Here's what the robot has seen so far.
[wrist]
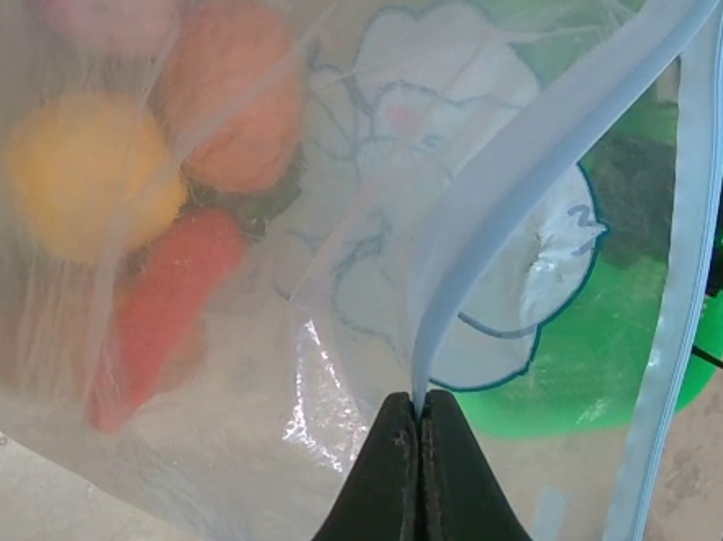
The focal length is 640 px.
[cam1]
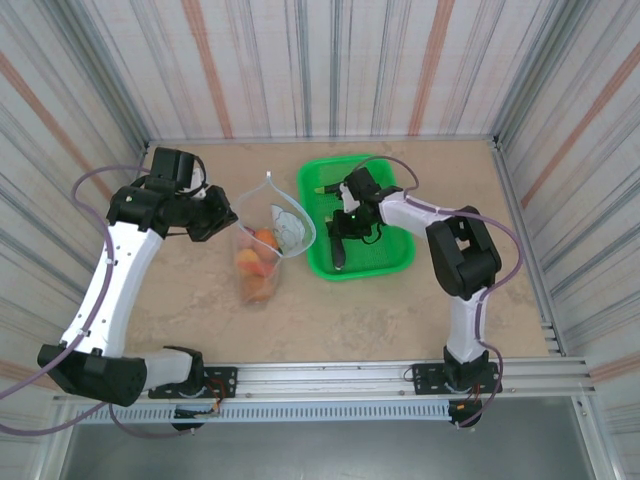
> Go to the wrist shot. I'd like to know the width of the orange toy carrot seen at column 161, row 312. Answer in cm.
3.7 centimeters
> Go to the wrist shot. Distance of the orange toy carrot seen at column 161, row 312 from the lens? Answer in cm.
29.4 centimeters
